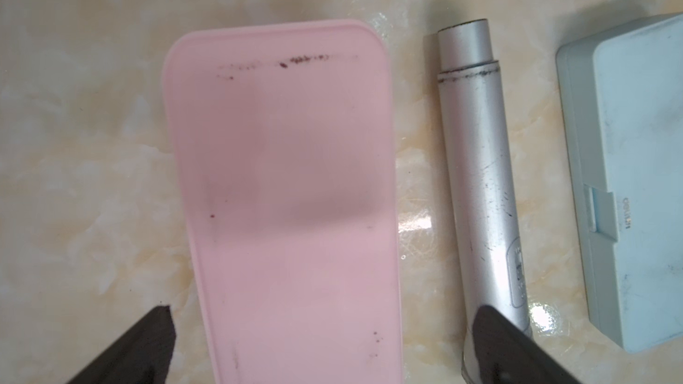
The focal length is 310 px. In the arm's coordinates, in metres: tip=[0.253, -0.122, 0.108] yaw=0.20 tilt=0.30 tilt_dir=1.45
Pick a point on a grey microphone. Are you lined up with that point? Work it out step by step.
Grey microphone: pixel (470, 84)
Going straight down, the gripper lands at: (316, 256)
Offset right in the image: about 0.080 m
Offset up in the image: about 0.067 m
Image right, in the arm's axes = (cos(yaw), sin(yaw)) = (cos(0.20), sin(0.20)) = (0.980, 0.199)
Image up, in the arm's axes = (-sin(yaw), cos(yaw)) = (-0.199, 0.980)
Move = offset right * image right + offset up * image up = 0.080 * (0.980, 0.199) + 0.067 * (-0.199, 0.980) = (0.065, 0.082) m
New position = tip + move = (0.253, -0.122) + (0.065, 0.082) = (0.318, -0.040) m
Length of the move = sqrt(0.065^2 + 0.082^2) = 0.105 m
Lined up (within 0.02 m)? 0.105 >= 0.02, so no
